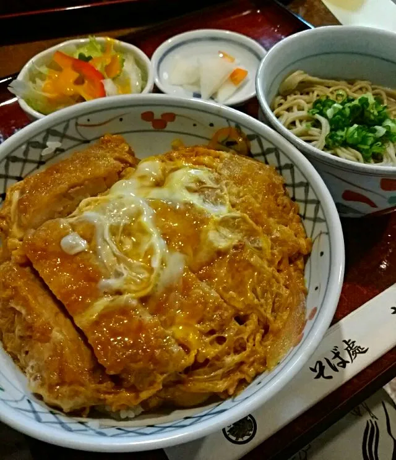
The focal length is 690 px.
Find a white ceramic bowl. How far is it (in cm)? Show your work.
Pixel: (71, 45)
Endpoints: (17, 77), (145, 55)
Size in the image = √((145 − 17)² + (77 − 55)²) = 130 px
Actual size ≈ 9.4 cm
Distance = focal length × actual size ÷ size in the image = 690 × 9.4 ÷ 130 = 49.9 cm
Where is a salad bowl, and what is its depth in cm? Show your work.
Pixel: (80, 51)
Endpoints: (10, 85), (147, 57)
Size in the image = √((147 − 10)² + (85 − 57)²) = 140 px
Actual size ≈ 10.2 cm
Distance = focal length × actual size ÷ size in the image = 690 × 10.2 ÷ 140 = 50.3 cm
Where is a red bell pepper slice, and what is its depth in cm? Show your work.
Pixel: (83, 72)
Endpoints: (55, 51), (105, 91)
Size in the image = √((105 − 55)² + (91 − 51)²) = 64 px
Actual size ≈ 4.5 cm
Distance = focal length × actual size ÷ size in the image = 690 × 4.5 ÷ 64 = 48.5 cm
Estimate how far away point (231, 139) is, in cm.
40.5
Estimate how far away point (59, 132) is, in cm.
39.8
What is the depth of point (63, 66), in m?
0.49
